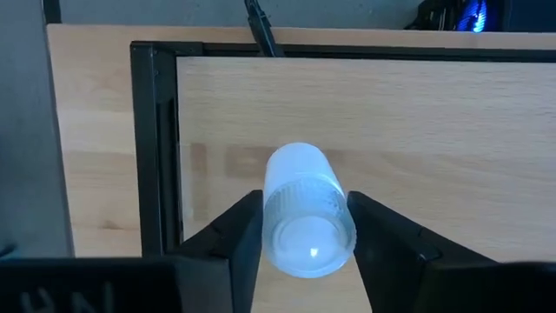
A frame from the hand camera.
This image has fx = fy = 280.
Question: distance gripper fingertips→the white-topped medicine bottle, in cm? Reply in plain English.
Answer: approx 1.6 cm

